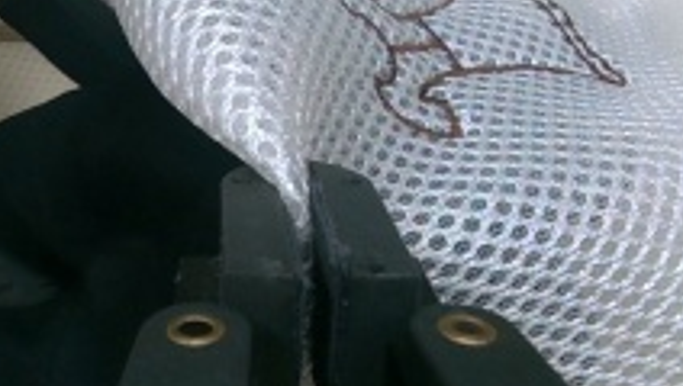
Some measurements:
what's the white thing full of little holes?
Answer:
mesh fabric, maybe a laundry bag
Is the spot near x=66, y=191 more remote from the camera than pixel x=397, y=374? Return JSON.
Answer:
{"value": true}
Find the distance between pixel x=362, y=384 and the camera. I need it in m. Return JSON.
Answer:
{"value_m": 0.082}
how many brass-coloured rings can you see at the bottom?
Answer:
two
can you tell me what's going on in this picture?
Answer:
a dark gripper is pinching a fold of white mesh fabric with brown stitching on it, with some dark material off to the left.
